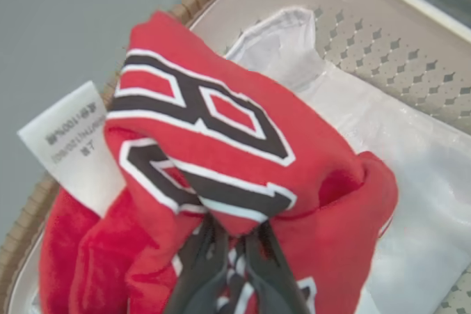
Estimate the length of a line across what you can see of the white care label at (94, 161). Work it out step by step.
Actual span ≈ 3.0 cm
Edge pixels: (52, 105), (118, 193)
Apparent span = √((118 - 52)² + (193 - 105)²) = 110 px
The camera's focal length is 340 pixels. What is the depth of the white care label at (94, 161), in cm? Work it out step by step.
Distance = focal length · actual span / apparent span = 340 · 3.0 / 110 = 9.3 cm
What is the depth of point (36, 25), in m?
0.333
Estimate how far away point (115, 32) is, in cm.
32.8
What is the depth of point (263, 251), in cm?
8.8
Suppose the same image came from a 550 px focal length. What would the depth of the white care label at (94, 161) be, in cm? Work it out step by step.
Distance = focal length · actual span / apparent span = 550 · 3.0 / 110 = 15.0 cm
